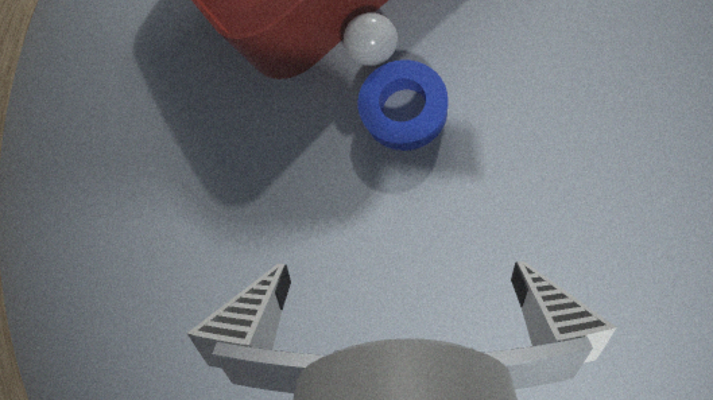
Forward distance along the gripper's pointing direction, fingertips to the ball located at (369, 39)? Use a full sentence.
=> Ignoring sideways offset, the ball located at (369, 39) is ahead of the fingertips along the tool axis by 13.6 centimetres.
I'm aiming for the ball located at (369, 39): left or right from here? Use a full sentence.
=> To grasp the ball located at (369, 39), the jaws have to slide left.
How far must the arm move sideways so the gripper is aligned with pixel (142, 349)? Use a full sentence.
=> The side offset from the fingertips to pixel (142, 349) works out to 24.8 centimetres left.
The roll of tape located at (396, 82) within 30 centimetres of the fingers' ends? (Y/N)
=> Y
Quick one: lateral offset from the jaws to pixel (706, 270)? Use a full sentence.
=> Centering the tool tip on pixel (706, 270) calls for a sideways translation of 24.5 centimetres right.
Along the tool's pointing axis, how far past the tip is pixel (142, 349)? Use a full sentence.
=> Counting only the direction the gripper points, pixel (142, 349) is ahead of the jaw tips by 3.3 centimetres.
